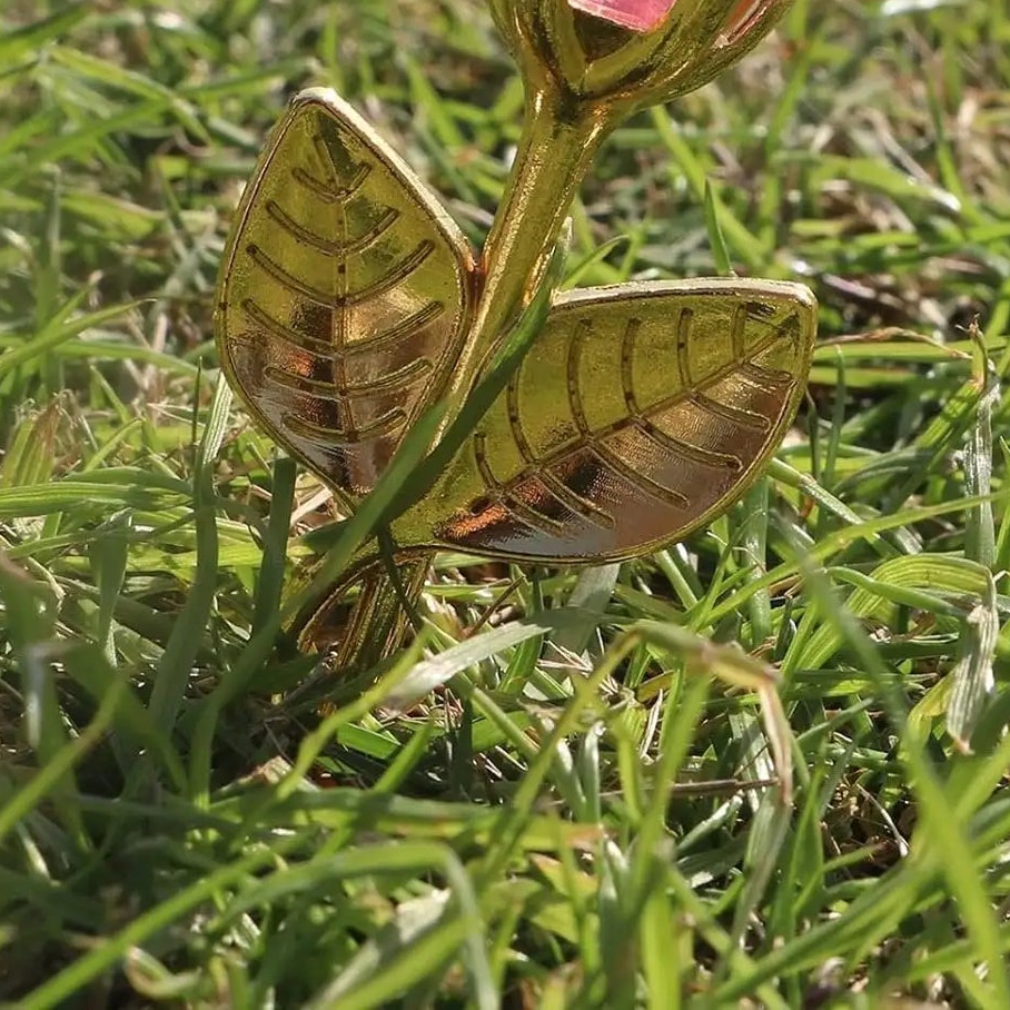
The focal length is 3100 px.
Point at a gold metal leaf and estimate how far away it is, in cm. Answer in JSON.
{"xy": [339, 291], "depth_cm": 22.0}
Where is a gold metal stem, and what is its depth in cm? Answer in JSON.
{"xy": [495, 312], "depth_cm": 22.2}
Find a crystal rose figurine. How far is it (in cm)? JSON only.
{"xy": [595, 39], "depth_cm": 21.4}
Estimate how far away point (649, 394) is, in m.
0.221
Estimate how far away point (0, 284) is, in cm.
27.3
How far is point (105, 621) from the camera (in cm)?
22.1
